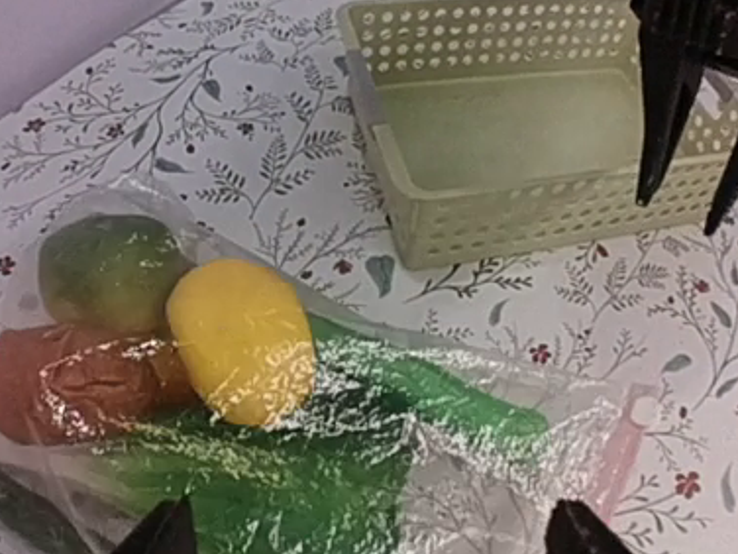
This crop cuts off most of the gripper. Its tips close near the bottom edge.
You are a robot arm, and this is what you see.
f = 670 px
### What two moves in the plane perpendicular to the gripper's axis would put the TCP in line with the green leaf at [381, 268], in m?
right 0.007 / down 0.142

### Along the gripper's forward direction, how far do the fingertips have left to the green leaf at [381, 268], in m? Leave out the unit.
0.310

